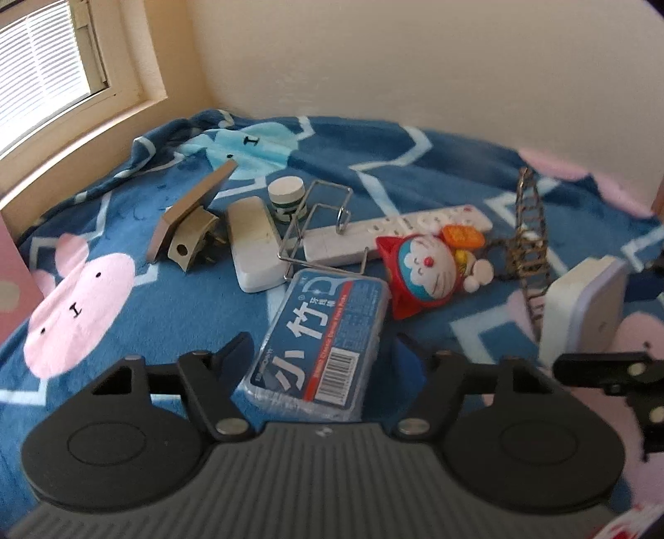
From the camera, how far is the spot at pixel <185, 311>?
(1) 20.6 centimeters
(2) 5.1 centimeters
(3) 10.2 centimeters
1
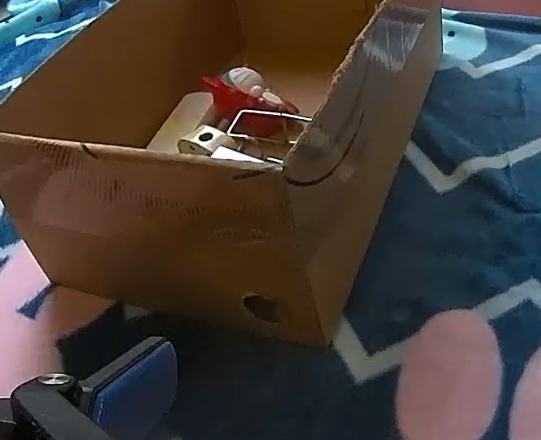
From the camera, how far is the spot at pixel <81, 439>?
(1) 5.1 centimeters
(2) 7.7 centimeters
2
